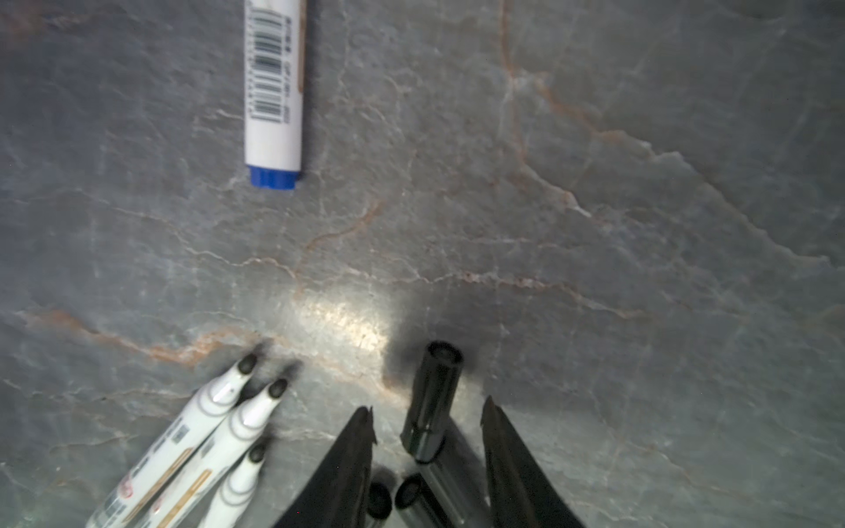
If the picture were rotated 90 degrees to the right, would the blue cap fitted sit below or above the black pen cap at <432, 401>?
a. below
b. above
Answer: b. above
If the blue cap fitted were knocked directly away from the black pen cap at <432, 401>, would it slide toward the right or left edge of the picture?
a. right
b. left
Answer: b. left
